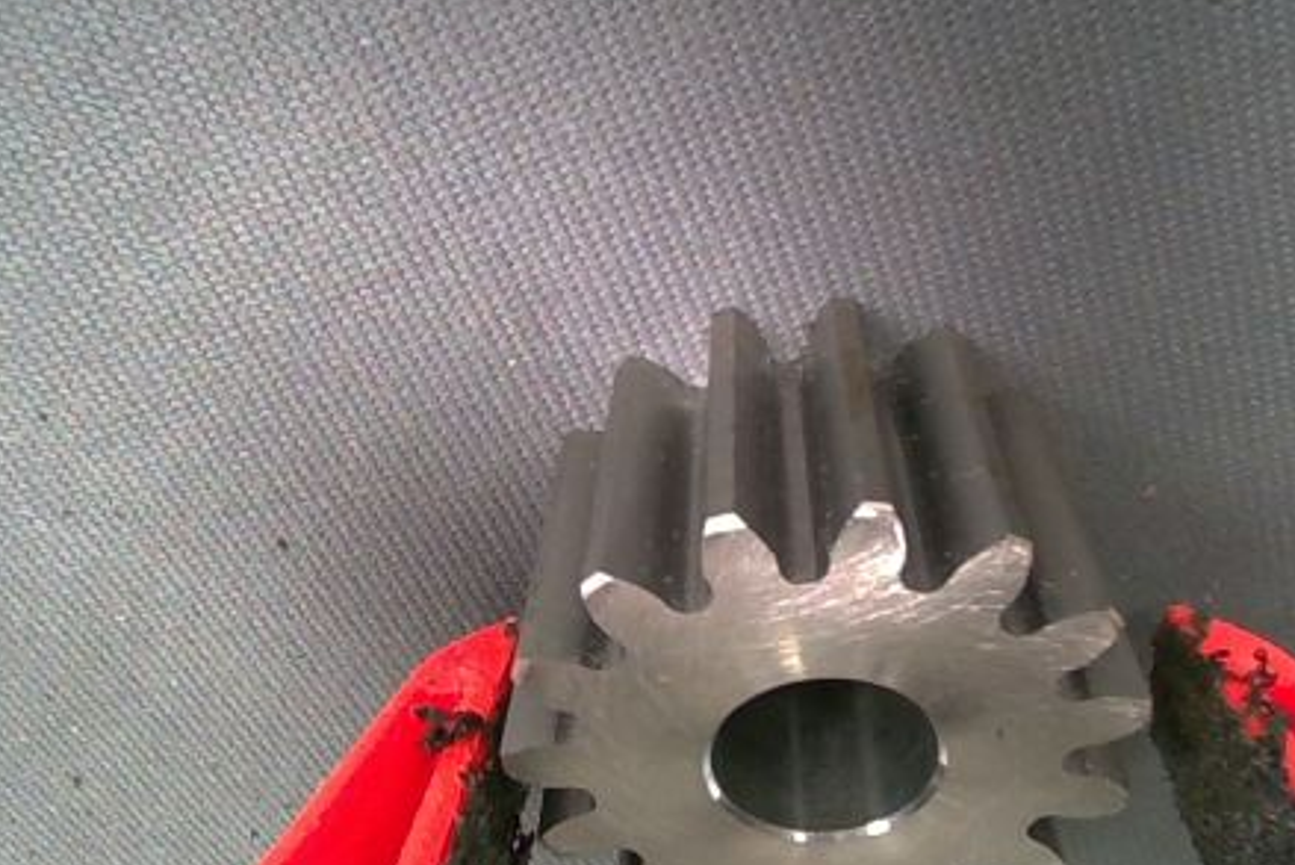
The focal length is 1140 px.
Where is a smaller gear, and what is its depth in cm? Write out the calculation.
Location: (821, 659)
Edge pixels: (539, 567), (1150, 698)
Apparent size = √((1150 − 539)² + (698 − 567)²) = 625 px
Actual size ≈ 4.2 cm
Distance from the camera = focal length × actual size / apparent size = 1140 × 4.2 / 625 = 7.7 cm
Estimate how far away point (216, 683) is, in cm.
10.6
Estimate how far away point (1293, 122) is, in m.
0.081
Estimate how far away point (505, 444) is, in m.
0.094
